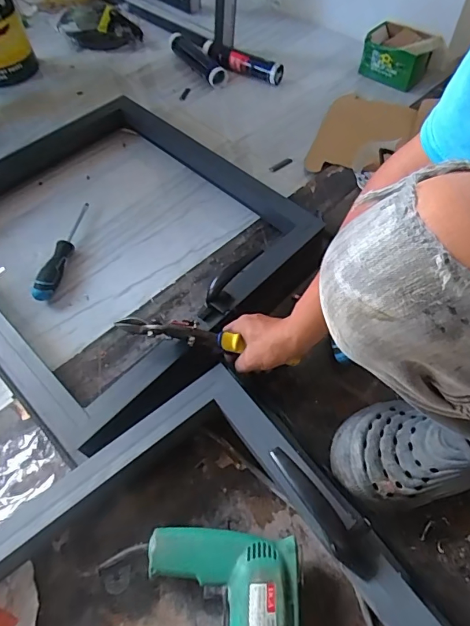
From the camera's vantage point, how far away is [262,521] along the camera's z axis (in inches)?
21.48

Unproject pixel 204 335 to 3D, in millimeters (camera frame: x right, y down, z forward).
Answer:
(-36, 26, 571)

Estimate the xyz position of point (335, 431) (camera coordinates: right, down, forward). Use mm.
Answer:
(131, 149, 578)

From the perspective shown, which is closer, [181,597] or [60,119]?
[181,597]

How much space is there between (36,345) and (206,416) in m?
0.295

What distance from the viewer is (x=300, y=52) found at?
3.496ft

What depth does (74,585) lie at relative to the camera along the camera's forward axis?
525 millimetres

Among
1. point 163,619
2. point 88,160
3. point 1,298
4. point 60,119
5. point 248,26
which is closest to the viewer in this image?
point 163,619

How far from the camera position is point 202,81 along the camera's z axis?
39.98 inches

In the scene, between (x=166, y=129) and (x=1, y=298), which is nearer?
(x=1, y=298)

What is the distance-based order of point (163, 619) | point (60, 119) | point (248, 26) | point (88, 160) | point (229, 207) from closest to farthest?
1. point (163, 619)
2. point (229, 207)
3. point (88, 160)
4. point (60, 119)
5. point (248, 26)

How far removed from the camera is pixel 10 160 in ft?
2.731

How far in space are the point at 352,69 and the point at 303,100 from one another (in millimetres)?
185

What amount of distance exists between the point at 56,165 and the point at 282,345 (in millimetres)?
636

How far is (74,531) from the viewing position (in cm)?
55.0

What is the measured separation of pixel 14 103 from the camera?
1011 millimetres

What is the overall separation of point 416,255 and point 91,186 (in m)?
0.785

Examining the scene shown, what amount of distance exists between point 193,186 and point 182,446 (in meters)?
0.496

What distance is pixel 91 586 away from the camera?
523mm

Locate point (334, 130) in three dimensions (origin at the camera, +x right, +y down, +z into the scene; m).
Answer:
(0.219, -0.401, 0.906)

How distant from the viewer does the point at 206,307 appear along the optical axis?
62.1cm

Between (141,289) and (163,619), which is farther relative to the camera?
(141,289)

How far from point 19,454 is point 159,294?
0.281 metres
